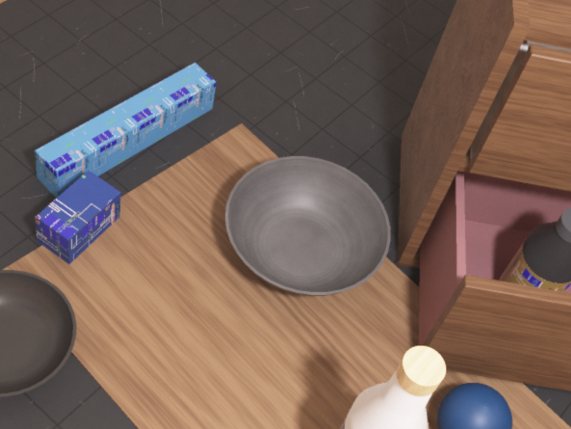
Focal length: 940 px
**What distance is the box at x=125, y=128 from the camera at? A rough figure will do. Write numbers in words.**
ninety-five centimetres

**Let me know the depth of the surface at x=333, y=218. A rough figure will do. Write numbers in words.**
ninety-eight centimetres

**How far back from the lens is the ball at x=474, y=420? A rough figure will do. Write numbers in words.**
eighty-one centimetres

